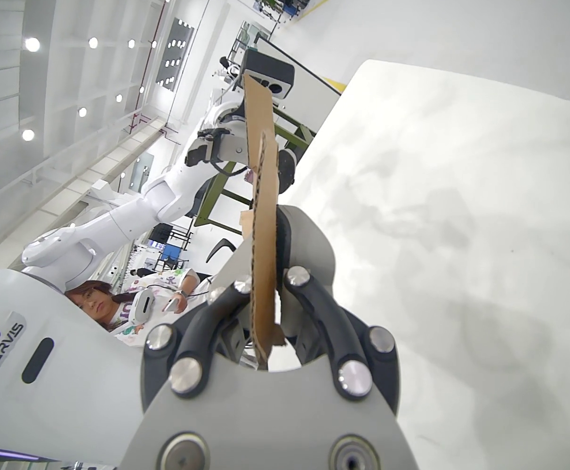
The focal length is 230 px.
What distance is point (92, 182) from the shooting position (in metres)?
4.575

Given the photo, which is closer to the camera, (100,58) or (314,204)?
(314,204)

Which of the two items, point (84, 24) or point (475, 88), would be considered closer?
point (475, 88)

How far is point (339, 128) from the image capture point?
0.508 metres

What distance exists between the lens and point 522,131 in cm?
20.0

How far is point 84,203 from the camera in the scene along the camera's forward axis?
4493 mm

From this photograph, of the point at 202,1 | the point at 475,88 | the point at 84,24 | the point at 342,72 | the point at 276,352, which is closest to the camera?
the point at 475,88

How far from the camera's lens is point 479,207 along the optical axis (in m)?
0.223

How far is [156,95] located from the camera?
5.531 meters

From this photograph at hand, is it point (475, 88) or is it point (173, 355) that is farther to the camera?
point (475, 88)

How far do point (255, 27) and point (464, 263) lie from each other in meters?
6.560

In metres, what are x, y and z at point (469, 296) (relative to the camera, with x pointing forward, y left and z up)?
(0.213, -0.179, -0.060)

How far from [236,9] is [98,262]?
21.752ft

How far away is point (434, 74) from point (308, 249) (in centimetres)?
39.7

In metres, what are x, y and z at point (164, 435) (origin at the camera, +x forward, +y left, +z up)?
(0.047, 0.026, -0.044)

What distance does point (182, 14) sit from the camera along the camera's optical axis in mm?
4656

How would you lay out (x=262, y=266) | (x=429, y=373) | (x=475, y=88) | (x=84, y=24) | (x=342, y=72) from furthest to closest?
(x=84, y=24) > (x=342, y=72) > (x=475, y=88) > (x=429, y=373) > (x=262, y=266)

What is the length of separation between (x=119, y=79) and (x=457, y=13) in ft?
21.642

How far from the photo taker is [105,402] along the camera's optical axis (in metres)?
0.381

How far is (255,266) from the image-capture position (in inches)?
3.31

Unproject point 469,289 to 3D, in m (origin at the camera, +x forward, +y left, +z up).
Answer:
(0.214, -0.180, -0.053)

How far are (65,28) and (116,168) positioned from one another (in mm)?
2763

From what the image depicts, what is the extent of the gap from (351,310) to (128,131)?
7.396 m
